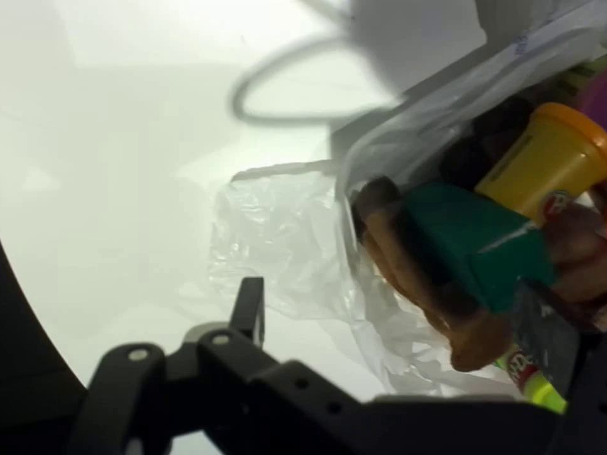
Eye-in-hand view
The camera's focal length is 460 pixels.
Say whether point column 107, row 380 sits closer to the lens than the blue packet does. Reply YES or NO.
Can't see any blue packet
Where in the image can you see the green block?
column 465, row 240
What's the distance to the yellow-orange cup from the camera position? Answer in cm.
22.9
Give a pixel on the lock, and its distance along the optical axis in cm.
No lock in this image
In this picture, how far from the camera is point column 334, row 42? Answer in cm.
27.3
